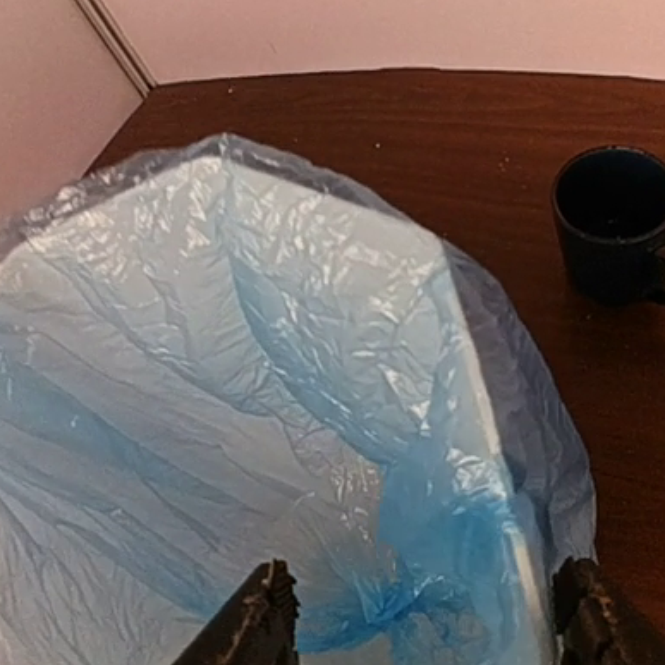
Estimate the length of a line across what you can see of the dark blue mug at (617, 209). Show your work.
True size ≈ 11.5 cm
Edges: (609, 147), (629, 304)
Apparent size = √((629 − 609)² + (304 − 147)²) = 158 px
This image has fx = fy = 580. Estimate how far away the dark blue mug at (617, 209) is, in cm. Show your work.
Distance from the camera = focal length × true size / apparent size = 580 × 11.5 / 158 = 42.2 cm
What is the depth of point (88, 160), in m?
0.843
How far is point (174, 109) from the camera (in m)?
0.804
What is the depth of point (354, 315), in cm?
14.2
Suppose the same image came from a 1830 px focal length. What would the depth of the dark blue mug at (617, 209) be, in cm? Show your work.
Distance from the camera = focal length × true size / apparent size = 1830 × 11.5 / 158 = 133.2 cm
